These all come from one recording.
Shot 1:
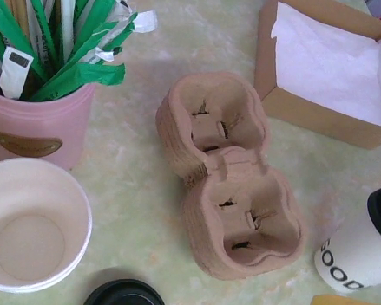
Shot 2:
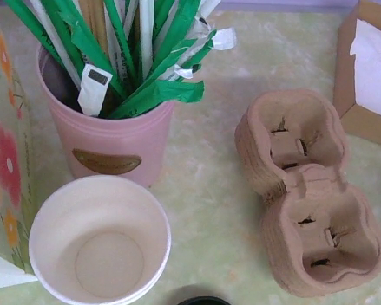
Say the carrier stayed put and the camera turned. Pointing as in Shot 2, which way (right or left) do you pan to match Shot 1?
Right
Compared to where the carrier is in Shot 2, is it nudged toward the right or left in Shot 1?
Left
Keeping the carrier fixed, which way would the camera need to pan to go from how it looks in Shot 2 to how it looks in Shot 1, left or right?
Right
